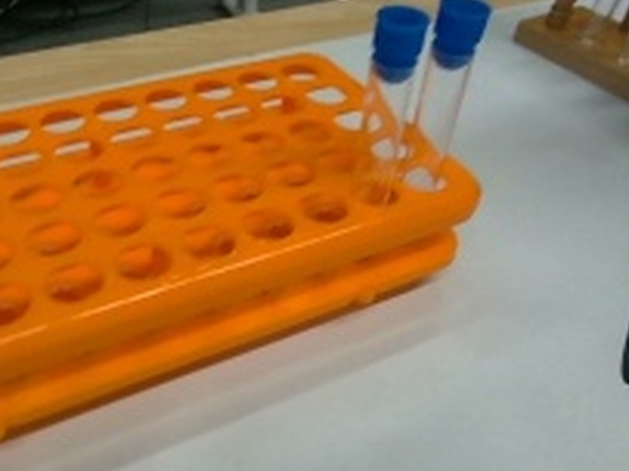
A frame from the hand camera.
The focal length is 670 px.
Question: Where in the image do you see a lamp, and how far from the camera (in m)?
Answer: I don't see the lamp anywhere in the frame.

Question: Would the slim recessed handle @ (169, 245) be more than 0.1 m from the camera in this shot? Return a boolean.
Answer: I can't tell, because I don't see any slim recessed handle.

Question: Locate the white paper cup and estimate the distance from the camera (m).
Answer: I can't see the white paper cup here.

